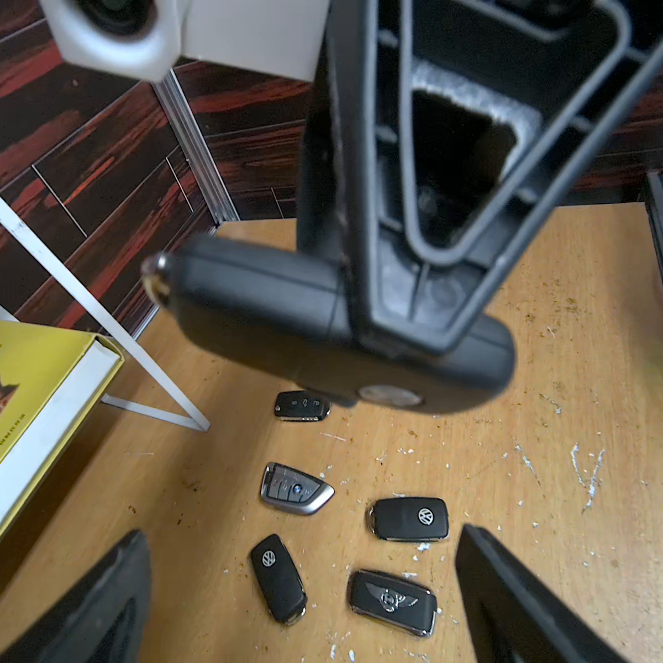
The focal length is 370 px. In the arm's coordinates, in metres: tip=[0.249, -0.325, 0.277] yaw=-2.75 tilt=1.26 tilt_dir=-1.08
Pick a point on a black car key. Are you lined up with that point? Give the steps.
Black car key: at (272, 560)
Spot straight below the gripper: (407, 662)
Error right in the image ~ -0.105 m
Error up in the image ~ 0.069 m
Image right, in the arm's axes = (cos(yaw), sin(yaw)) = (cos(-2.75), sin(-2.75)) = (-0.924, -0.382)
Image up, in the arm's axes = (-sin(yaw), cos(yaw)) = (0.382, -0.924)
Move = error right * image right + error up * image up = -0.105 * (-0.924, -0.382) + 0.069 * (0.382, -0.924) = (0.123, -0.024) m
Target = tip + move = (0.249, -0.325) + (0.123, -0.024) = (0.372, -0.349) m
Length of the move = sqrt(0.123**2 + (-0.024)**2) = 0.125 m
Lined up (within 0.02 m)? 0.125 >= 0.02, so no
